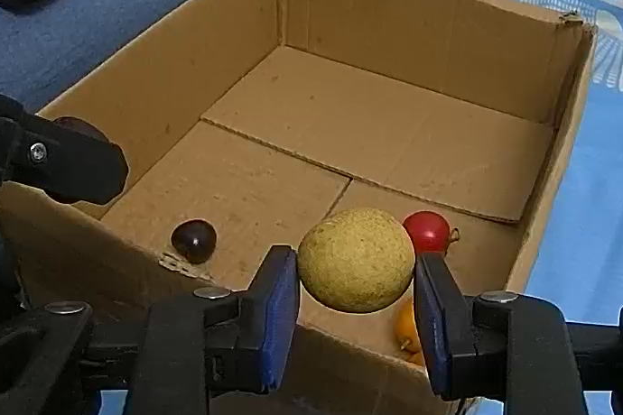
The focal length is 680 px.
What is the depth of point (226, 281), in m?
0.40
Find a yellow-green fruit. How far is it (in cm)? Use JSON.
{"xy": [356, 261], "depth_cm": 13.5}
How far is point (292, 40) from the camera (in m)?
0.61
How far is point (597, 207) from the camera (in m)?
0.51
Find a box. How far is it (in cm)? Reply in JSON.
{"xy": [311, 86], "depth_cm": 57.3}
